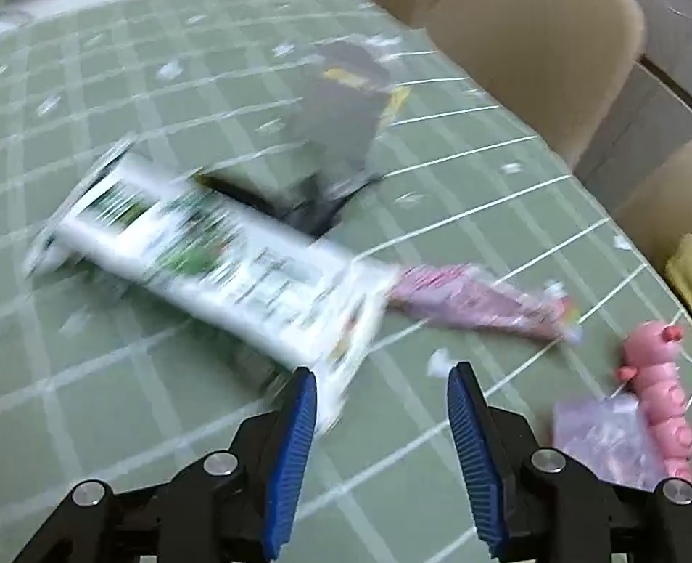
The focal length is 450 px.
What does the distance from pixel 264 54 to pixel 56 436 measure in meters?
0.318

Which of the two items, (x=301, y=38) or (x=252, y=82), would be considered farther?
(x=301, y=38)

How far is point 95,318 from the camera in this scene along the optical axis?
7.35 inches

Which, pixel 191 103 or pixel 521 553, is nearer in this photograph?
pixel 521 553

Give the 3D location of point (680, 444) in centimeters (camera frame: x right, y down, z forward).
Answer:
(17.9, 9.1, 17.9)

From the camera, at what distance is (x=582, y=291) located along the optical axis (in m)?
0.257

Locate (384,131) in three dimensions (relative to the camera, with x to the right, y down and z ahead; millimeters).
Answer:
(26, -106, 302)

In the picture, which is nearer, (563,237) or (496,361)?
(496,361)

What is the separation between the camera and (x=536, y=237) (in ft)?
0.901

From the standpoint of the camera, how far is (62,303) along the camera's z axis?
0.186 metres

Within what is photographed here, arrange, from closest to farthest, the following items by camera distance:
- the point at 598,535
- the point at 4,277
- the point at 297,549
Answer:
the point at 598,535, the point at 297,549, the point at 4,277

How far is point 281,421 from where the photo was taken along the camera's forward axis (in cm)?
9.5

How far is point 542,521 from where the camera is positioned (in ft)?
0.207

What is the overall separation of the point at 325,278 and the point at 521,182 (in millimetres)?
191

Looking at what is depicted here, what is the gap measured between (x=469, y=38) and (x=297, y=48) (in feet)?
1.947

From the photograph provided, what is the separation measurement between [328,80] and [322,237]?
3.67 inches

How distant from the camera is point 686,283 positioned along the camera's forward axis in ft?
0.957

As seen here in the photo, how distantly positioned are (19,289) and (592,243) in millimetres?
361

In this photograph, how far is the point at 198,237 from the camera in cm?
18.7

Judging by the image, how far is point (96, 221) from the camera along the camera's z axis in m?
0.175

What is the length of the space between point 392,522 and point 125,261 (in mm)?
153

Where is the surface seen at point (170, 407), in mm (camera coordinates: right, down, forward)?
(-75, 53, 174)

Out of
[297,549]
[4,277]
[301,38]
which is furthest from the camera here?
[301,38]
